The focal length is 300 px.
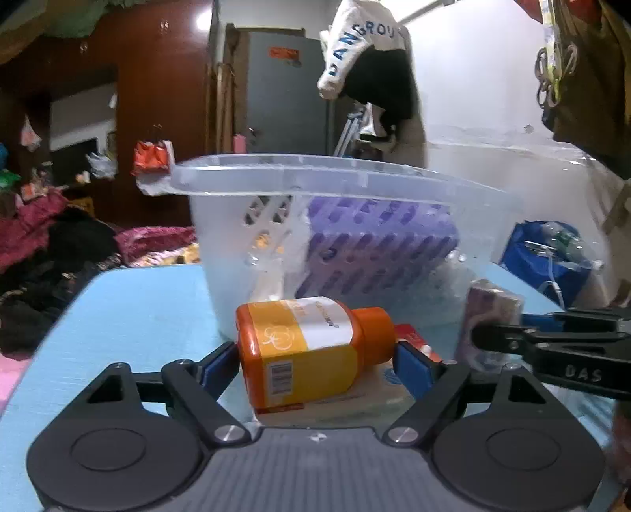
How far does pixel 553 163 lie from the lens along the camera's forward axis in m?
0.56

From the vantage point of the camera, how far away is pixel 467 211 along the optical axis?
19.3 cm

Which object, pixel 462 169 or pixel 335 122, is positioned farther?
pixel 335 122

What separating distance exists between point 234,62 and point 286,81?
1.921 feet

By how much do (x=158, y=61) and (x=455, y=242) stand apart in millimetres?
2532

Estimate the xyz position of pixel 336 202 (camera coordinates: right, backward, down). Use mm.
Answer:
(12, -170, -45)

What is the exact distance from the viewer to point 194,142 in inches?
77.66

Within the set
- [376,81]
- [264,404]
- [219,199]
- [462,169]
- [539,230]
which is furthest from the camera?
[376,81]

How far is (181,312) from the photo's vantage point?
246mm

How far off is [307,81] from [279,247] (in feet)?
8.87

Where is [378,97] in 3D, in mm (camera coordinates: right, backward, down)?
(282, -1114, -807)

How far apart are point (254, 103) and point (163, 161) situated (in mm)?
939

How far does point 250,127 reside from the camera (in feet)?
7.50

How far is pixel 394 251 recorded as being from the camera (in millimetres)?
199

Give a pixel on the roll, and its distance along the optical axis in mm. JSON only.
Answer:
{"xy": [489, 319], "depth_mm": 168}

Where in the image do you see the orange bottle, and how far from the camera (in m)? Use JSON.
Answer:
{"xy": [311, 349], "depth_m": 0.124}

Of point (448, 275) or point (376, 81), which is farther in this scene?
point (376, 81)

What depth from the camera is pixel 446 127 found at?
0.99m

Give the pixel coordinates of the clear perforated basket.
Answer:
(221, 283)

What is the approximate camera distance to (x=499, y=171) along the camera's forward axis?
78.3cm
